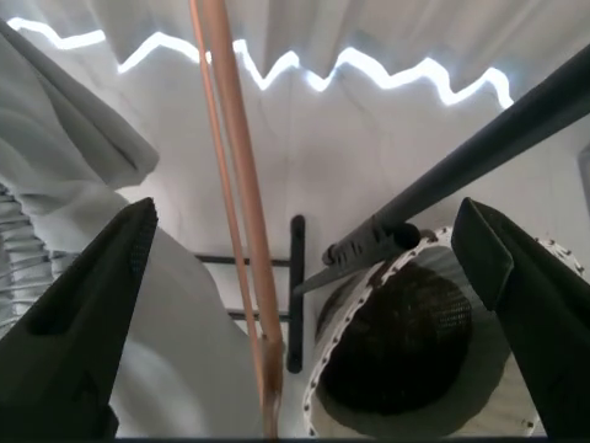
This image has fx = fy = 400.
### Find out if pixel <289, 110> is farther than 70 in from the camera
No.

### Need depth of pixel <355, 203> from the camera. Report lengths in inches. No need to be exact.
45

### pixel <376, 243> further than 20 in from cam
No.

### how far between pixel <371, 60> and pixel <419, 297>
Report lengths in inches. No need to be exact.
28

### Please tell me the depth of pixel <419, 297> as seen from the camera. Report lengths in inches. No need to be exact.
42

### Check whether the distance from the camera to pixel <334, 183> exceeds 80 in.
No.

### Estimate depth: pixel <141, 91>. Report lengths in inches. No need to be exact.
44

